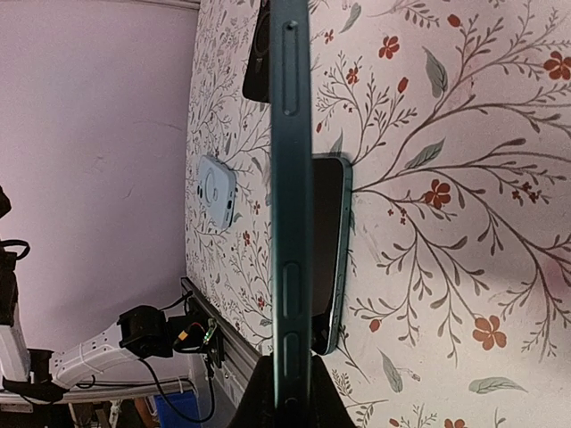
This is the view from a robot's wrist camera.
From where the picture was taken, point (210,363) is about 51.7 cm away.
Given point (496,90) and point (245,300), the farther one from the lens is point (245,300).
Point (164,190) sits 69.1 cm from the camera.
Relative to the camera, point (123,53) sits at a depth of 60.8 cm.
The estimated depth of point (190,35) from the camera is 69.1 cm.
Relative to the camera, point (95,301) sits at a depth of 60.7 cm.
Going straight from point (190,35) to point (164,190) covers 42.2 cm.
